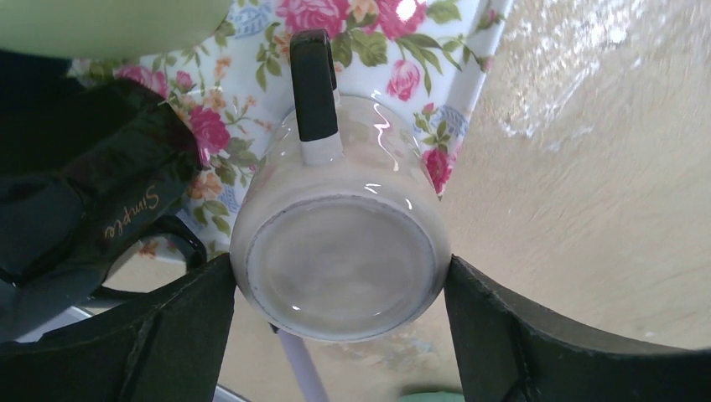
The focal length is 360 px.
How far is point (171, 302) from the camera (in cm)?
9.3
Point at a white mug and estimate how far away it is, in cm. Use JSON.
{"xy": [339, 260], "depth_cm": 12.0}
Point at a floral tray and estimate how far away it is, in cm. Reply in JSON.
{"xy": [394, 33], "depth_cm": 17.3}
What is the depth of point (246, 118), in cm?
19.2
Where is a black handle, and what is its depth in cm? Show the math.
Location: (312, 84)
Edges: (308, 30), (320, 139)
Size in pixels = √((320 − 308)² + (139 − 30)²) = 110 px
Actual size ≈ 3.0 cm
Depth = focal length × actual size / size in pixels = 360 × 3.0 / 110 = 9.8 cm
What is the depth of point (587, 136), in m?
0.199
